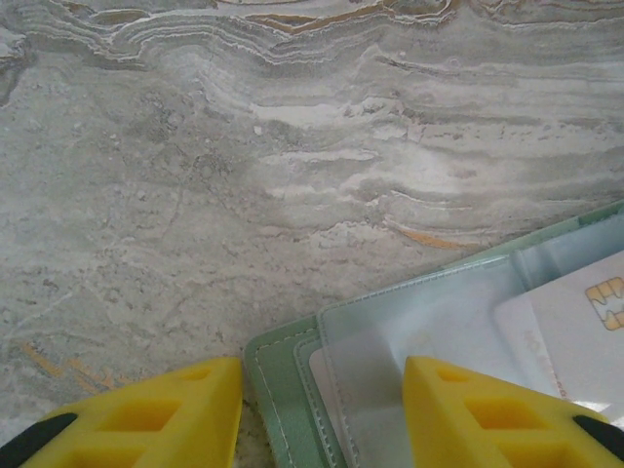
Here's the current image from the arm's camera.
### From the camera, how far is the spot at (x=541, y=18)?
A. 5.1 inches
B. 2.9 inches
A.

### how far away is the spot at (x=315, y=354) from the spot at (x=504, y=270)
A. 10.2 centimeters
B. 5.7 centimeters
B.

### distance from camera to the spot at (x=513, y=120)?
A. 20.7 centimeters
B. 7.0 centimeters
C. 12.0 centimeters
C.

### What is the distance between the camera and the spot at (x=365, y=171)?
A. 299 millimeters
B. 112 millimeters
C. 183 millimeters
B.

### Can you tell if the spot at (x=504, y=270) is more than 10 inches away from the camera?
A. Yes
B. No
B.

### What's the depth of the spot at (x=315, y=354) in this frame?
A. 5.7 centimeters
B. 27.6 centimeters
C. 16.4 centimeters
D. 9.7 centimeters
D.

